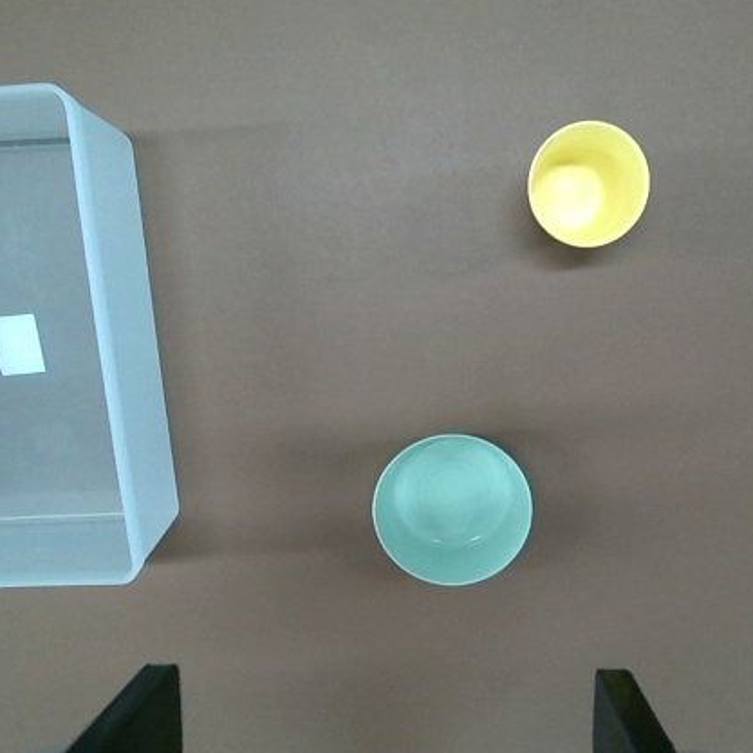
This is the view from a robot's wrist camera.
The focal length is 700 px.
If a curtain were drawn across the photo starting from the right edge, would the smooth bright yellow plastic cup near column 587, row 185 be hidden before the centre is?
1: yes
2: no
1
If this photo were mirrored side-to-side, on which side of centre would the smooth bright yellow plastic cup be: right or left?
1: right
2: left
2
